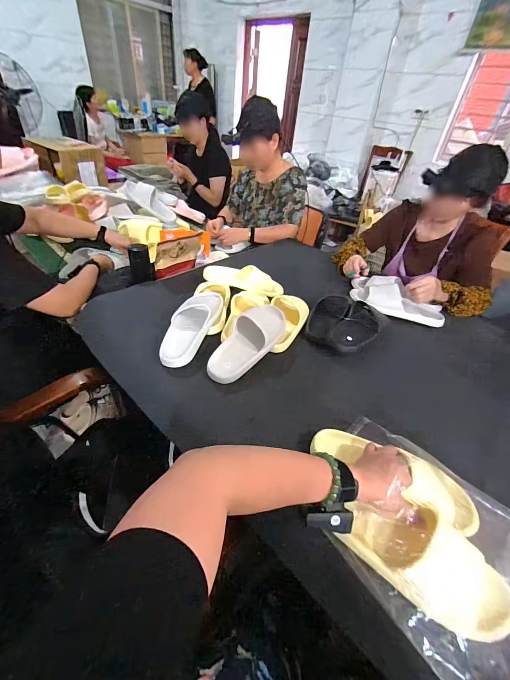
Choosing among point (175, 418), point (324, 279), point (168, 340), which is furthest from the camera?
point (324, 279)

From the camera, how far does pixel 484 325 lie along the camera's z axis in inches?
33.11

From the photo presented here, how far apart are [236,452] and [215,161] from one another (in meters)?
2.066

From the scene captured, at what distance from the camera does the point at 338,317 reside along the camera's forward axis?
815mm

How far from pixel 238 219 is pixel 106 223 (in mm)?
662

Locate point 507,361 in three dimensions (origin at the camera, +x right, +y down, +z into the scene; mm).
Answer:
(611, 51, 712)

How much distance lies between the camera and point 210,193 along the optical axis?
188.2 centimetres

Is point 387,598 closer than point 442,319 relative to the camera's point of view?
Yes

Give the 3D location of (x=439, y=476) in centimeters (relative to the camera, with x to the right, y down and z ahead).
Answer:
(28.4, 21.1, 45.4)

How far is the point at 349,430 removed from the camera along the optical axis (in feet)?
1.898

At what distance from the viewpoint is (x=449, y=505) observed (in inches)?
17.23

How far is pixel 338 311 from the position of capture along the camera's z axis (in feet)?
2.724

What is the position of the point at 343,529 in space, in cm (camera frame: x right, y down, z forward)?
(12.3, 26.1, 40.5)

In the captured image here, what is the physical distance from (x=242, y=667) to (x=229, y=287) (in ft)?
2.681

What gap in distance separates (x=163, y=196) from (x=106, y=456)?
1223 millimetres

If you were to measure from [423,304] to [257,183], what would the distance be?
101.5 centimetres

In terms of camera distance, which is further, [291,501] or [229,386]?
[229,386]

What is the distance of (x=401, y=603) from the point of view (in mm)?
364

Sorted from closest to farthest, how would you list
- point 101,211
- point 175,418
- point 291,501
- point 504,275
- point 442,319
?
point 291,501 < point 175,418 < point 442,319 < point 101,211 < point 504,275

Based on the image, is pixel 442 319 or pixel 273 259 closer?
pixel 442 319

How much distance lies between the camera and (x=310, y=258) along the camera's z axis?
3.791 feet

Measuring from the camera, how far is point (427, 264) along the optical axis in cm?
113.7

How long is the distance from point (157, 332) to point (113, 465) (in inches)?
12.76
